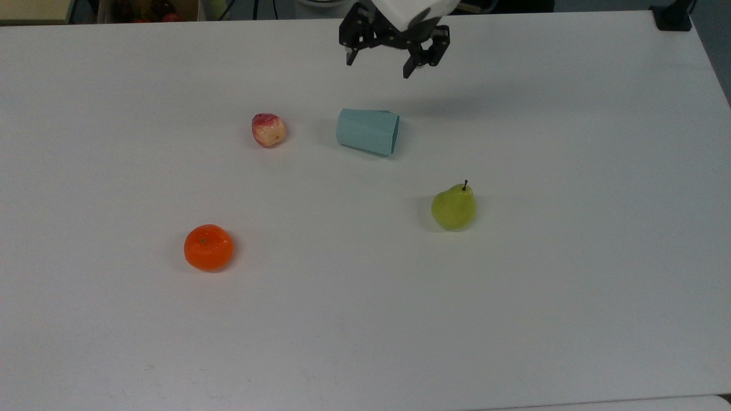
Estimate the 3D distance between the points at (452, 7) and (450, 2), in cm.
1.5
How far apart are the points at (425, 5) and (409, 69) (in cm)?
19.9
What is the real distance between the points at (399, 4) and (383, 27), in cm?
11.4
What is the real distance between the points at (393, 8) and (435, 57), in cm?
18.3
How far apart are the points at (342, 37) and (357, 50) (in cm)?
3.5
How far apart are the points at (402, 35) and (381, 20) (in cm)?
3.8
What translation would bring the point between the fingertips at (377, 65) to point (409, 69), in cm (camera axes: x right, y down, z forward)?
4.8, 0.7, -0.6
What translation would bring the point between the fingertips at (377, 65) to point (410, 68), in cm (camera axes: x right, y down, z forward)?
4.9, 0.8, -1.3
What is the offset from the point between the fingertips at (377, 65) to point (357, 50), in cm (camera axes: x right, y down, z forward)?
-3.1, -0.9, -4.9
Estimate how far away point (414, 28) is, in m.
0.648
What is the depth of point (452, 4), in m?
0.607
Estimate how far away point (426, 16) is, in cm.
60.1
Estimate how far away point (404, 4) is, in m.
0.574
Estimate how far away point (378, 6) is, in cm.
58.4
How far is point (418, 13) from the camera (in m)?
0.578
